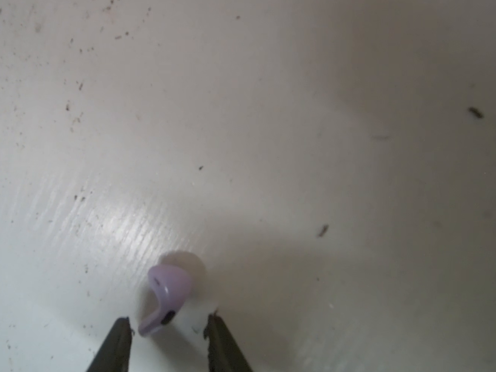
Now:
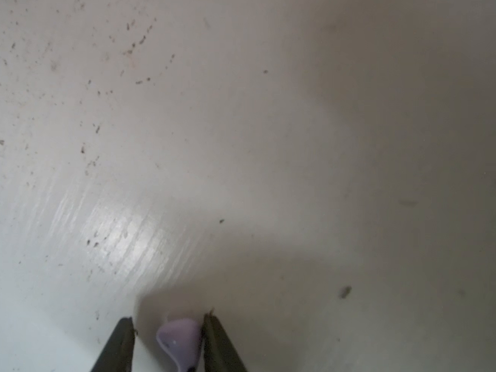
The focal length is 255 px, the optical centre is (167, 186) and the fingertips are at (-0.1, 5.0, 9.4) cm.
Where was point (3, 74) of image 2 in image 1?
out of view
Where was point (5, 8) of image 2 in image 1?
out of view
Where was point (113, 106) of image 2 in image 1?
[94, 62]
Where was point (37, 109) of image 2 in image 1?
[23, 71]
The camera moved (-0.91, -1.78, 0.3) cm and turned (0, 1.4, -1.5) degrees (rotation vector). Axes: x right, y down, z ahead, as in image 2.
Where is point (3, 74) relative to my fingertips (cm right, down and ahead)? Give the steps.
Same point in image 1: out of view, so can't triangulate
Depth ≈ 10.2 cm
Right of the camera ≈ -6.6 cm
Down from the camera ≈ -4.2 cm
Offset = (right, down, depth) - fingertips = (-6.6, -4.2, 10.2) - (-0.1, 5.0, 9.4) = (-6.5, -9.2, 0.8) cm
Between the fingers? no
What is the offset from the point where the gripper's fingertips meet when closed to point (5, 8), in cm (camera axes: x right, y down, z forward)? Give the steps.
Same point in image 1: out of view, so can't triangulate
Depth ≈ 10.0 cm
Right of the camera ≈ -6.4 cm
Down from the camera ≈ -6.6 cm
Offset = (right, down, depth) - fingertips = (-6.4, -6.6, 10.0) - (-0.1, 5.0, 9.4) = (-6.3, -11.6, 0.6) cm
Between the fingers? no
